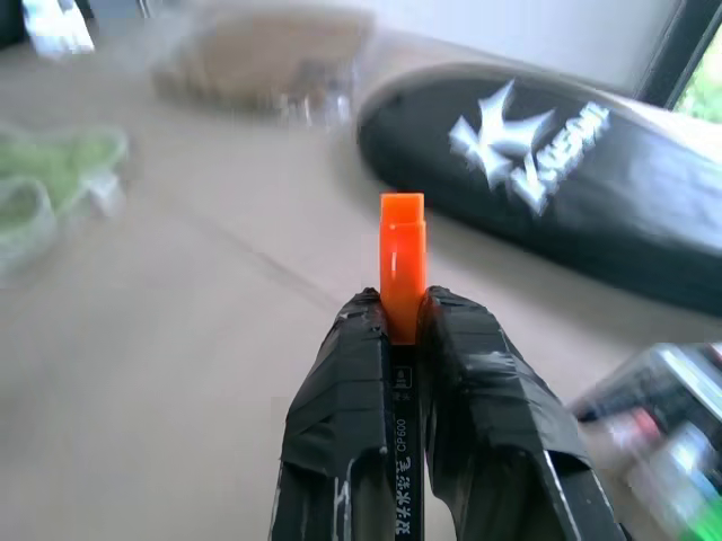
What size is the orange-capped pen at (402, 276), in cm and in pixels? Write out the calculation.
True size ≈ 3.1 cm
Opposite edges: (402, 194), (402, 344)
Size in the image = 344 − 194 = 150 px
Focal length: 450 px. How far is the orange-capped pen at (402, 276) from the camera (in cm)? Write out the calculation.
Distance from the camera = focal length × true size / size in the image = 450 × 3.1 / 150 = 9.3 cm
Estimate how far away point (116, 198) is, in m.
0.378
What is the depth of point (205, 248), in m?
0.350
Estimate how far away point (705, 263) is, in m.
0.282
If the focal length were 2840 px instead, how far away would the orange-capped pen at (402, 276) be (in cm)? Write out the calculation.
Distance from the camera = focal length × true size / size in the image = 2840 × 3.1 / 150 = 58.7 cm
